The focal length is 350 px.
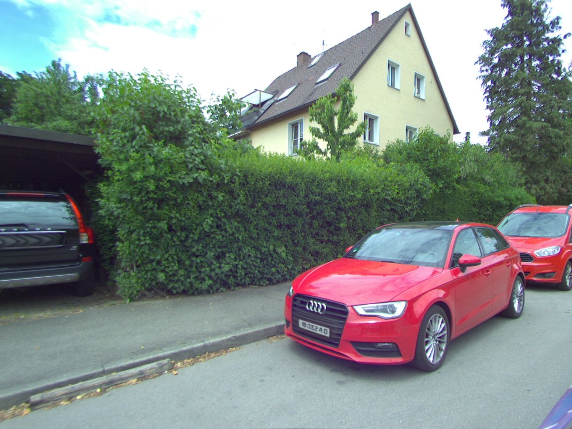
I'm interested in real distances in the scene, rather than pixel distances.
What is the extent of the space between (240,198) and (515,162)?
47.3 ft

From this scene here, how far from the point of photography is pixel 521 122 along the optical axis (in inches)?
637

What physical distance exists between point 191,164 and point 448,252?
12.6 ft

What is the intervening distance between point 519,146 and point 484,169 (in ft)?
18.9

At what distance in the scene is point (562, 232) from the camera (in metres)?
7.39

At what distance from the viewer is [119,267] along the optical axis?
6237mm

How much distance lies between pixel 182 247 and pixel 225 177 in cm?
128

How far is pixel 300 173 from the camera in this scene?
22.4 ft

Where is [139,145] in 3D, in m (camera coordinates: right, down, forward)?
(-2.27, -1.02, 5.55)

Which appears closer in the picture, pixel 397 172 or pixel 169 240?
pixel 169 240

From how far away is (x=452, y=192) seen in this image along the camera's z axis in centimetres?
1042

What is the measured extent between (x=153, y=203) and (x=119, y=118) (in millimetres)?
1689

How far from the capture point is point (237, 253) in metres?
6.31

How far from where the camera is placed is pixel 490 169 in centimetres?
1133

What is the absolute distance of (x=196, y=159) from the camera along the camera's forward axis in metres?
5.51

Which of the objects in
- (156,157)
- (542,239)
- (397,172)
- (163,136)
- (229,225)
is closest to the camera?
(156,157)

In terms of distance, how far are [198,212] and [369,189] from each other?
426cm

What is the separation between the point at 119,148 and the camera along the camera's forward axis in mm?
5348

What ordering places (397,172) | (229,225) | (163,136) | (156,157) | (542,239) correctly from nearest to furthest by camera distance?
(156,157)
(163,136)
(229,225)
(542,239)
(397,172)

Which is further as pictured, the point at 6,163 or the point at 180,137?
the point at 6,163

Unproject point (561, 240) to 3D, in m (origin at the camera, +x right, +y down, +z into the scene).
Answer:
(5.53, 0.51, 6.96)

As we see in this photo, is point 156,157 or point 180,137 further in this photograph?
point 180,137

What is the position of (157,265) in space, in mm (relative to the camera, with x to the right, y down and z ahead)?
(-1963, 756, 5513)
